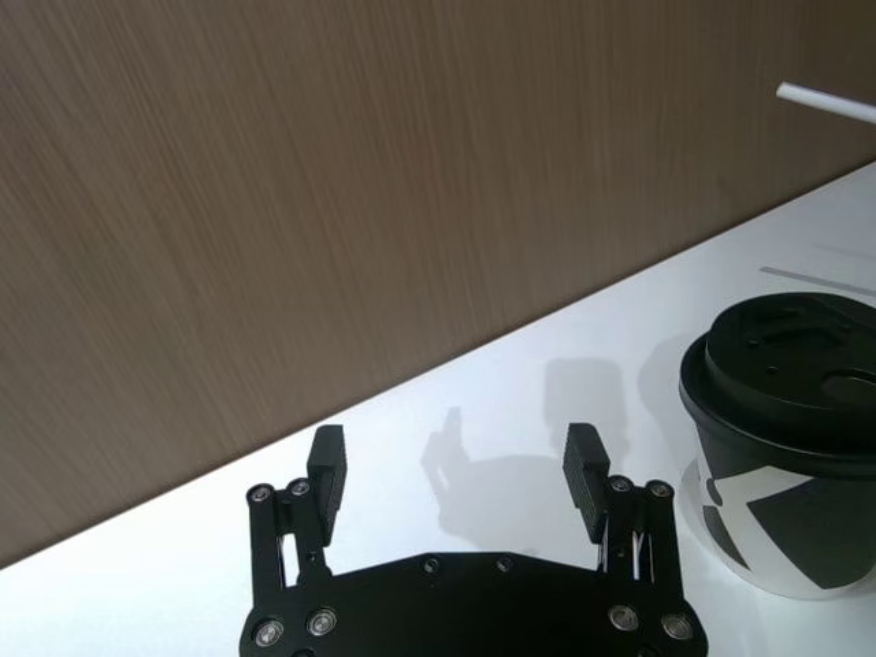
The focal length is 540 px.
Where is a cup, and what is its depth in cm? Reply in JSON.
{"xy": [786, 466], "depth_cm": 17.6}
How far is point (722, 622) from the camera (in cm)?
22.1
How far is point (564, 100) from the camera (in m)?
0.395
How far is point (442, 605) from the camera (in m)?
0.125
